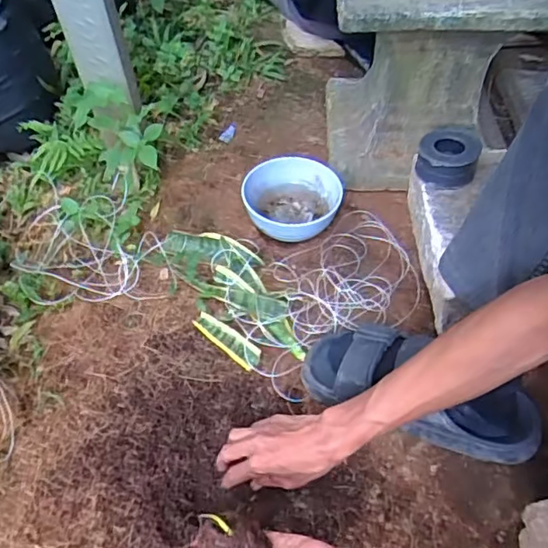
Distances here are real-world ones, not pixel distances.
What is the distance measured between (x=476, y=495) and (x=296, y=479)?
22.1 centimetres

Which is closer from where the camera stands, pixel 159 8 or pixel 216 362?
pixel 216 362

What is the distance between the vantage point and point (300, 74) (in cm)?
117.4

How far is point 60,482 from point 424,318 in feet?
1.66

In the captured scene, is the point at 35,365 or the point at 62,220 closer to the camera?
the point at 35,365

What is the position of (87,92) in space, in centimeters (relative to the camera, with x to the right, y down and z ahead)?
(-27.7, -26.9, 82.5)

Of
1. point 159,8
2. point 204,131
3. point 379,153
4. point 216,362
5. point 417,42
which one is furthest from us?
point 159,8

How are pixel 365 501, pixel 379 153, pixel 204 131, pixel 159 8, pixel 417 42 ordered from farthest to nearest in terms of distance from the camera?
pixel 159 8, pixel 204 131, pixel 379 153, pixel 417 42, pixel 365 501

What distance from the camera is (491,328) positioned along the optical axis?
17.48 inches

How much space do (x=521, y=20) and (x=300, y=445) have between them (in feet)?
1.95

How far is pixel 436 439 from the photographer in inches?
25.92

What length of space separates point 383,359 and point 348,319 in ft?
0.41

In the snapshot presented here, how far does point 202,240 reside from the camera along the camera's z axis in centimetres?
84.9

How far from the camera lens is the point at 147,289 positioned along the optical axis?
2.660ft

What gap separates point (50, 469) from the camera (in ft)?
2.13

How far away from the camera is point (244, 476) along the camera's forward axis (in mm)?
565

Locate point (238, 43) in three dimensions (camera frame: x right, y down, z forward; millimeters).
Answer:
(-78, -510, 1223)

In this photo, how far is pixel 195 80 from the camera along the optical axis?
3.784 feet

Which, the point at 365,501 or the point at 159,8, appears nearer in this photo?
the point at 365,501

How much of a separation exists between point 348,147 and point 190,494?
61.2 cm

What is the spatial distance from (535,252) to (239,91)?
792mm

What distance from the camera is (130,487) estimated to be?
582 millimetres

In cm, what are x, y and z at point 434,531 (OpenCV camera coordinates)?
(17.3, 27.7, 60.9)
